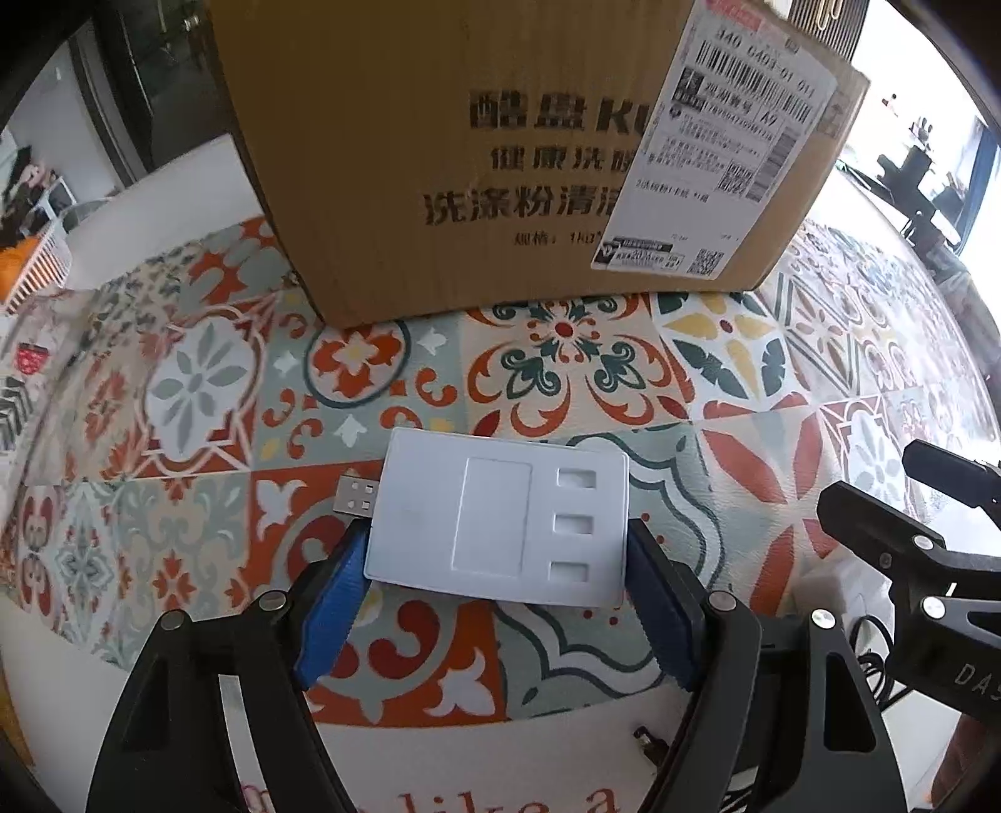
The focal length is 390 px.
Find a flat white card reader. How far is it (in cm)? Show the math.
Pixel: (500, 516)
Opposite edges: (475, 597), (488, 438)
Size in the image = √((488 − 475)² + (597 − 438)²) = 160 px
True size ≈ 4.7 cm
Depth = focal length × true size / size in the image = 390 × 4.7 / 160 = 11.5 cm
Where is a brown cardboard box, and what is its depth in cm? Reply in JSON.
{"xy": [500, 144], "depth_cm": 9.2}
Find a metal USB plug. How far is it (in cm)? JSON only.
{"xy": [357, 496], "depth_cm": 13.3}
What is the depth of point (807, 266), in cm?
20.6
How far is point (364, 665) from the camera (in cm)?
10.8
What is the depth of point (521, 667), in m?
0.110
